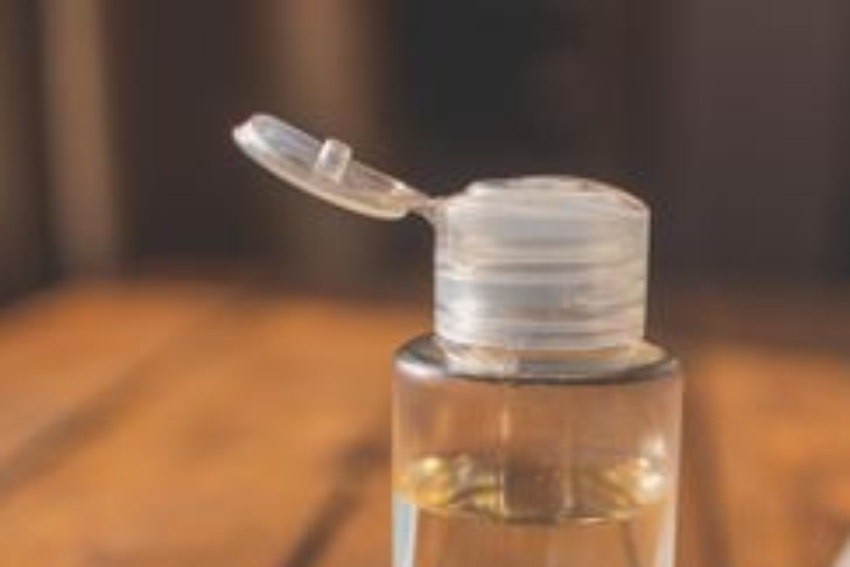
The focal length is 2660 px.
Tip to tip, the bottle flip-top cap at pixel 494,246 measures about 6.0 cm.
